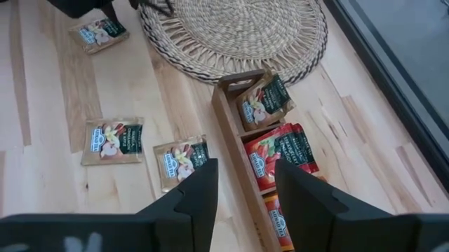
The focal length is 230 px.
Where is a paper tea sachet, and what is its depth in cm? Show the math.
Pixel: (95, 35)
Opposite edges: (76, 42), (123, 27)
Size in pixels = sqrt((123 - 76)^2 + (42 - 27)^2) = 49 px
Actual size ≈ 7.6 cm
Distance = focal length * actual size / size in pixels = 230 * 7.6 / 49 = 35.7 cm
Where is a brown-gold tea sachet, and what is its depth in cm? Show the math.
Pixel: (181, 155)
Opposite edges: (159, 169), (208, 157)
Size in pixels = sqrt((208 - 159)^2 + (169 - 157)^2) = 50 px
Actual size ≈ 6.9 cm
Distance = focal length * actual size / size in pixels = 230 * 6.9 / 50 = 31.7 cm
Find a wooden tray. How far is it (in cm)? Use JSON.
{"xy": [234, 83], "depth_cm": 32.4}
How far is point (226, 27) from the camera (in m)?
0.423
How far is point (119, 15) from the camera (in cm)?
39.6
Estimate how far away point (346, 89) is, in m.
0.424
